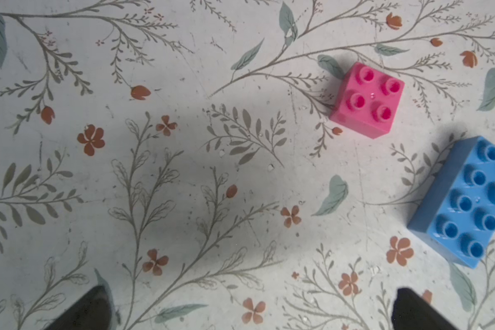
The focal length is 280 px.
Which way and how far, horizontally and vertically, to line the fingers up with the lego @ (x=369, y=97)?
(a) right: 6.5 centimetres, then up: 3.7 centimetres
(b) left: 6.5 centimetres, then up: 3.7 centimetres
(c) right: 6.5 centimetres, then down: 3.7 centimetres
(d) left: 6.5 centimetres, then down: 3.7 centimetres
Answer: (a)
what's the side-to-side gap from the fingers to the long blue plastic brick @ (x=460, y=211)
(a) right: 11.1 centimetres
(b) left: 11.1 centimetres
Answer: (a)
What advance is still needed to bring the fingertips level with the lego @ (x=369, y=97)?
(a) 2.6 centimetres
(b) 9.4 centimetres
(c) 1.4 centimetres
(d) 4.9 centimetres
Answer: (b)
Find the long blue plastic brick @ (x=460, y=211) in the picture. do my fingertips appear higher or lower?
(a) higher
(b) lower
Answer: (b)
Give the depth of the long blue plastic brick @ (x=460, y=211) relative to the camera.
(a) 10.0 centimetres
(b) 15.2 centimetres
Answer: (b)
